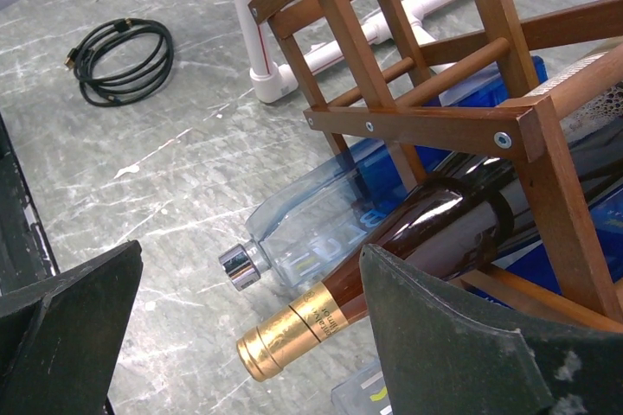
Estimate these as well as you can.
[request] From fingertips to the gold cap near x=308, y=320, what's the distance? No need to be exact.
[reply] 8 centimeters
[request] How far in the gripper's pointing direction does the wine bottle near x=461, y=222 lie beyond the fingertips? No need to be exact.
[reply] 4 centimeters
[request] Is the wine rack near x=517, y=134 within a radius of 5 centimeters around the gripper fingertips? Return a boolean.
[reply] false
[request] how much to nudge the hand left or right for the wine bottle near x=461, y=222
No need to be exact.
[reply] right: 12 centimeters
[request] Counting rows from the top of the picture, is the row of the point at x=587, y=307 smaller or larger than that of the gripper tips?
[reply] larger
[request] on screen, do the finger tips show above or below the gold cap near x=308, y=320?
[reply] above
